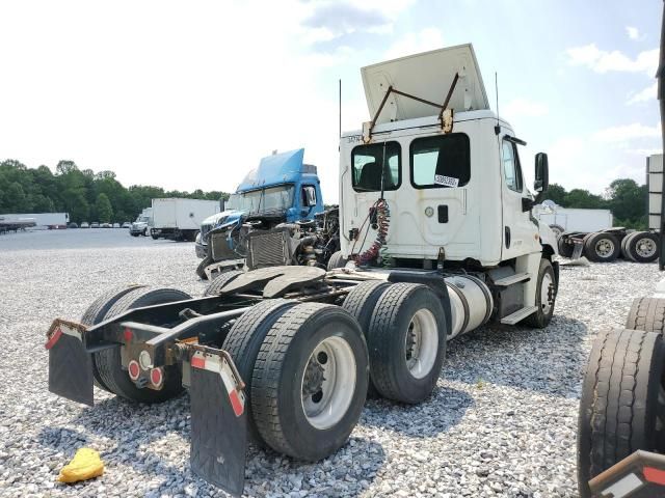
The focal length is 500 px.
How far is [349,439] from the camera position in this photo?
12.1 ft

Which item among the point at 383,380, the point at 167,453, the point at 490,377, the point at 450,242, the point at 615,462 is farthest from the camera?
the point at 450,242

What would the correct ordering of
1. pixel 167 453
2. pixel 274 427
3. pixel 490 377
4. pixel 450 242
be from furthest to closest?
1. pixel 450 242
2. pixel 490 377
3. pixel 167 453
4. pixel 274 427

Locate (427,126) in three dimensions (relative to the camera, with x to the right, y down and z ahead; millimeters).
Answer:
(1195, -1548, 6262)

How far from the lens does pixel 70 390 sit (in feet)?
12.2

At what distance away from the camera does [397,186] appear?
6.56 metres

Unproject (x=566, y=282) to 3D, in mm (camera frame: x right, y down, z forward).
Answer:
(5795, 835, 12320)

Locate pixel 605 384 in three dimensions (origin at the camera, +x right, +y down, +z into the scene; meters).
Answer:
(1.27, 0.63, 2.32)

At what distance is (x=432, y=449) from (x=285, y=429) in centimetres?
119

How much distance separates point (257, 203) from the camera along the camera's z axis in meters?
13.5

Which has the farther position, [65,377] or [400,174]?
[400,174]

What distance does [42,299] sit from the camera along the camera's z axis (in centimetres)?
1087

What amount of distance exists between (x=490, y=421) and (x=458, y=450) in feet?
2.06

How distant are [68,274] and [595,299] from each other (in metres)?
14.8

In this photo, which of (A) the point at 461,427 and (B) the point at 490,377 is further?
(B) the point at 490,377

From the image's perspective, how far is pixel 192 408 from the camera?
2908 mm

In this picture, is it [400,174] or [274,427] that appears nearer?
[274,427]

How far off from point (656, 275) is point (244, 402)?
47.6 ft

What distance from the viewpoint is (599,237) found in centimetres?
1764

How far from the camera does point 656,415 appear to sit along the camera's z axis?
2.23m

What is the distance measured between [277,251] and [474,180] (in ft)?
16.7

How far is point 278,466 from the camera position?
10.6 ft

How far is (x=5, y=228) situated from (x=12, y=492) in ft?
245
